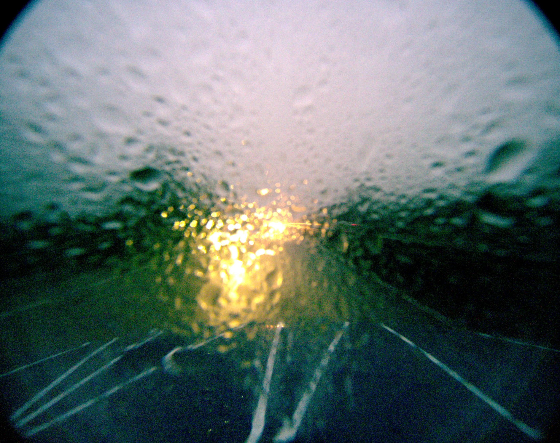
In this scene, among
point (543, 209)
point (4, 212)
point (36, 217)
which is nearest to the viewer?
point (36, 217)

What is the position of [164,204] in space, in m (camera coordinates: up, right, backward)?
(2.04, -12.15, -20.50)

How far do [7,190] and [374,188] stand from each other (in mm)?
51726

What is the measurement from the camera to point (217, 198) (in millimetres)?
41095

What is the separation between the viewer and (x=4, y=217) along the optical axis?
10825 mm

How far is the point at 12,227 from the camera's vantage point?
980 cm

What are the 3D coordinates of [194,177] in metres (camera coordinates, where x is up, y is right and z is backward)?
(6.07, -11.46, -26.10)

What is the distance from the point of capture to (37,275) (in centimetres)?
717

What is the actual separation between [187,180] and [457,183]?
123 ft

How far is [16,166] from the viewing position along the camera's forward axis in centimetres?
1136

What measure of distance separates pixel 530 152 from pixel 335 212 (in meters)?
55.0

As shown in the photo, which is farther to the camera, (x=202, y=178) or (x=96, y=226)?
(x=202, y=178)

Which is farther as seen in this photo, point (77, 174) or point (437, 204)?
point (437, 204)

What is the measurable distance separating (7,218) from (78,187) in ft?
11.2

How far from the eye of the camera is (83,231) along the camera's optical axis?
13720 mm

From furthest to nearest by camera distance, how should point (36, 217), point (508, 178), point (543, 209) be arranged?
1. point (508, 178)
2. point (543, 209)
3. point (36, 217)

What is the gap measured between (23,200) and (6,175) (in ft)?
13.3

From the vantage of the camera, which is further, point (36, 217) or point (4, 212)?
point (4, 212)

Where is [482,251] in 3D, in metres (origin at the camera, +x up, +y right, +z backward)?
(-0.51, 3.77, -3.67)

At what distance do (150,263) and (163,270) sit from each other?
212 centimetres

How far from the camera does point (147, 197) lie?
20661 millimetres

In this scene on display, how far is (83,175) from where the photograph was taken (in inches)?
442

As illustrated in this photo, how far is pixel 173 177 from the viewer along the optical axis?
71.4 feet
